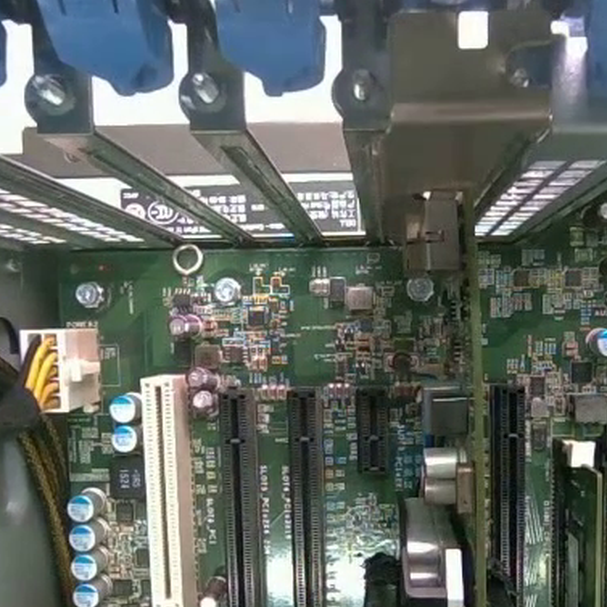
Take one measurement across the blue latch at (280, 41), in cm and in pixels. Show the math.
Physical size ≈ 1.2 cm
Opposite edges: (219, 41), (326, 41)
Size in pixels = 326 − 219 = 107 px
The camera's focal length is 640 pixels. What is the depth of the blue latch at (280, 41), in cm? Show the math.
Depth = focal length × physical size / size in pixels = 640 × 1.2 / 107 = 7.2 cm
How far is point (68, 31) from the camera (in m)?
0.070
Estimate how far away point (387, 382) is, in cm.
19.5
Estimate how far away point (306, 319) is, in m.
0.193
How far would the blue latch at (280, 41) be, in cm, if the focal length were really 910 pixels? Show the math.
Depth = focal length × physical size / size in pixels = 910 × 1.2 / 107 = 10.2 cm
